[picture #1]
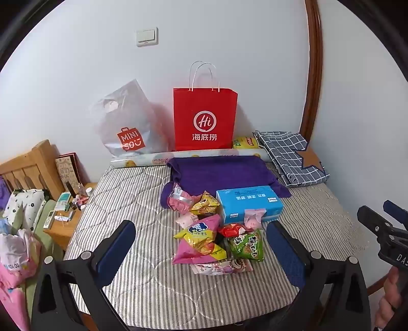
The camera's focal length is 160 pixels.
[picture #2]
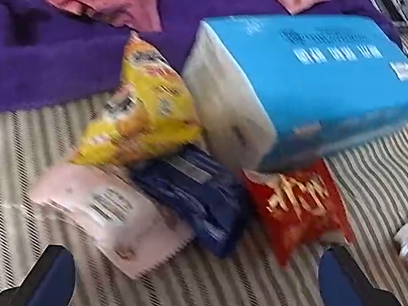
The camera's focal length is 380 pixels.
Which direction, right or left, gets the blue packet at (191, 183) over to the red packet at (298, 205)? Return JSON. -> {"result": "right"}
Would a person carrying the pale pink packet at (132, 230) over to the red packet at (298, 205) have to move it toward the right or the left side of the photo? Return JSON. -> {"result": "right"}
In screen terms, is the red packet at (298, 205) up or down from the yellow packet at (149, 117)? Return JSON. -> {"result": "down"}
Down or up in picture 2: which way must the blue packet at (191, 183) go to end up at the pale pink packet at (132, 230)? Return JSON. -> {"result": "down"}
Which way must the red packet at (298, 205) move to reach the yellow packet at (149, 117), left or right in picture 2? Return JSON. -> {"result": "left"}
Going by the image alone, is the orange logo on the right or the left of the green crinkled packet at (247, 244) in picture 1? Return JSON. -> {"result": "left"}
